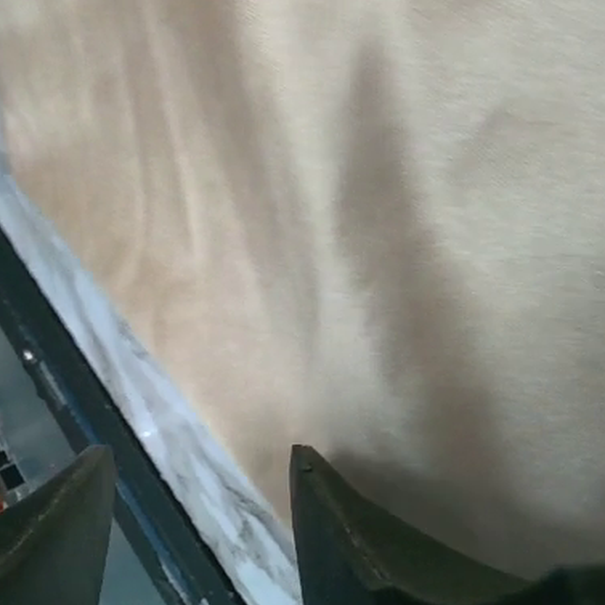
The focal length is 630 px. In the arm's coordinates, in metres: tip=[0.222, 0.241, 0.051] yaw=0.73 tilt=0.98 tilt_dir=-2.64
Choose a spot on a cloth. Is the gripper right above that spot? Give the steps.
Cloth: pixel (411, 230)
Going straight down, the gripper lands at: (307, 406)
Gap right in the picture ≈ 0.024 m
Gap up in the picture ≈ 0.059 m
Picture right, in the arm's axes = (cos(yaw), sin(yaw)) = (cos(0.73), sin(0.73)) = (0.745, 0.667)
Picture up, in the arm's axes = (-sin(yaw), cos(yaw)) = (-0.667, 0.745)
Move = gap right × picture right + gap up × picture up = 0.024 × (0.745, 0.667) + 0.059 × (-0.667, 0.745) = (-0.021, 0.060) m
Goal = tip + move = (0.222, 0.241) + (-0.021, 0.060) = (0.201, 0.301) m
Distance to move = √((-0.021)² + 0.060²) = 0.064 m
Lined up (within 0.02 m)? 0.064 ≥ 0.02, so no
